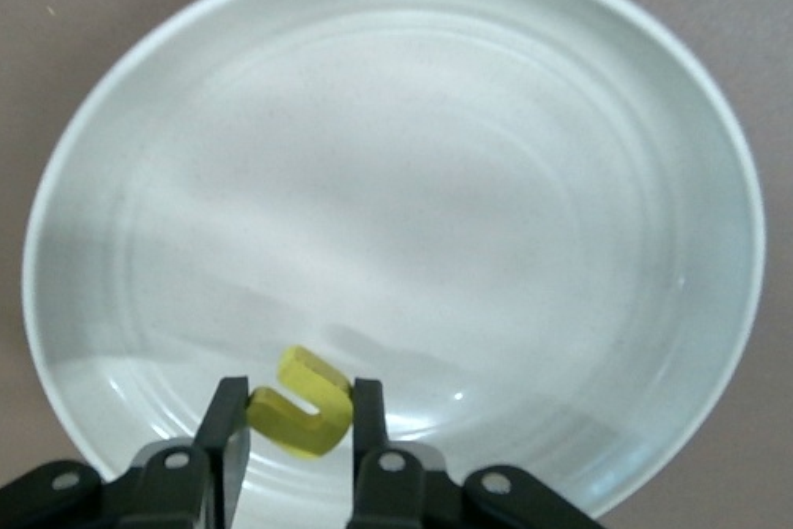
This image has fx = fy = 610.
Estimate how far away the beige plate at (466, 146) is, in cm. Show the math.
Real size ~ 18.5 cm
Edges: (38, 190), (764, 248)
Apparent size = sqrt((764 - 38)**2 + (248 - 190)**2) = 728 px
Depth = focal length * real size / apparent size = 610 * 18.5 / 728 = 15.5 cm
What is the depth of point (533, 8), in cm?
14.4
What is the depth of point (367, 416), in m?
0.138
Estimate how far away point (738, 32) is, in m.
0.164
